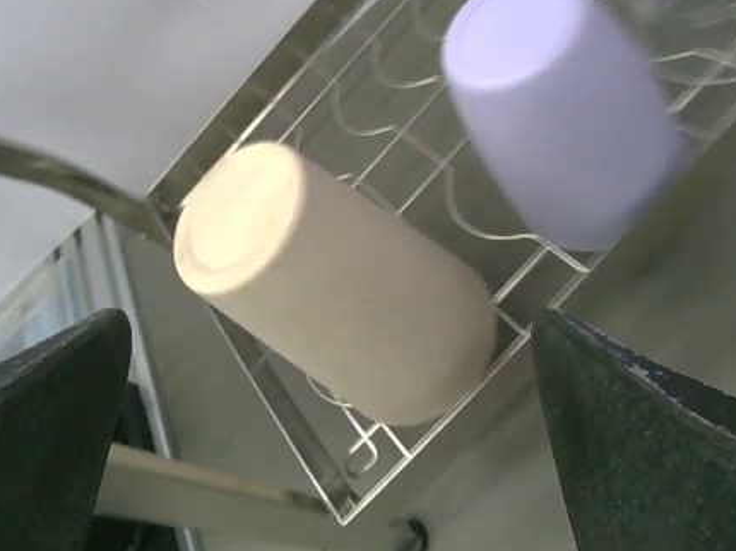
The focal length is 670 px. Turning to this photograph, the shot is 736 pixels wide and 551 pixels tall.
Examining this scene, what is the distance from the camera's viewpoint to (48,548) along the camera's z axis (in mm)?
109

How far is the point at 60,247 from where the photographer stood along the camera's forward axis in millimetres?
648

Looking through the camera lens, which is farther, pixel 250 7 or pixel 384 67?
pixel 250 7

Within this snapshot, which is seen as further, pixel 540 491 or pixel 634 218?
pixel 540 491

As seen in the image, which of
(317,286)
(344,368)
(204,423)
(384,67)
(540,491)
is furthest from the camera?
(384,67)

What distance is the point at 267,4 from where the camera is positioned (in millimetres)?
571

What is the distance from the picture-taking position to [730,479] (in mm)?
77

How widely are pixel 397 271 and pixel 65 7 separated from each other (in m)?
0.409

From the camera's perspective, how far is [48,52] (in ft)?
1.715

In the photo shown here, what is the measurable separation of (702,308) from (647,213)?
6.2 centimetres

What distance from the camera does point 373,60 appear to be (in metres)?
0.505

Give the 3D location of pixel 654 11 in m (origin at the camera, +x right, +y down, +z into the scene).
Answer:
(0.118, -0.109, 0.271)

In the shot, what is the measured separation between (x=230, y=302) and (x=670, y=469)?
17.0cm

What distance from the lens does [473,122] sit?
9.47 inches

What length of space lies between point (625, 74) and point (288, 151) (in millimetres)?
123

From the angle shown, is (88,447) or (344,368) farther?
(344,368)

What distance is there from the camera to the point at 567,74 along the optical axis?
0.223 meters

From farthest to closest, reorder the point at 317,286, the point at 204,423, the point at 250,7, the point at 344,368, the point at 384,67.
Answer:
the point at 250,7, the point at 384,67, the point at 204,423, the point at 344,368, the point at 317,286

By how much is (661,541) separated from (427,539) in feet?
0.873

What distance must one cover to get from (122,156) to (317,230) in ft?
1.479

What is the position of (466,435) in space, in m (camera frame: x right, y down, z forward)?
(0.048, 0.078, 0.338)

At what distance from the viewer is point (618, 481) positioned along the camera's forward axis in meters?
0.107

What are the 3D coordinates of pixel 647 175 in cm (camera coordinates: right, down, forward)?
(11.1, -4.0, 26.7)
